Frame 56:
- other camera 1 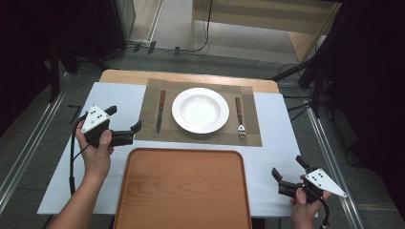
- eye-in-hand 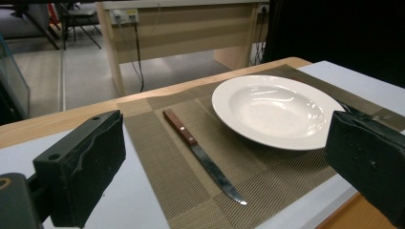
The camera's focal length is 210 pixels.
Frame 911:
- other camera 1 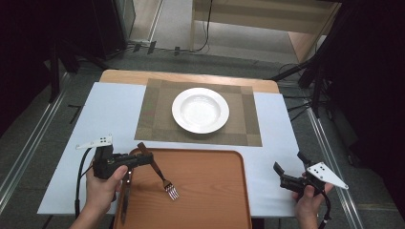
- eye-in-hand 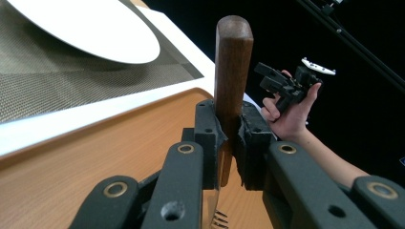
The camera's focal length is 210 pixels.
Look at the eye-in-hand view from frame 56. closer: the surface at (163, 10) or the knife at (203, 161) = the knife at (203, 161)
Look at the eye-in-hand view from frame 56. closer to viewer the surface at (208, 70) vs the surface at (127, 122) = the surface at (127, 122)
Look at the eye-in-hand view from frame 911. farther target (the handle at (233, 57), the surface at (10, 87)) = the surface at (10, 87)
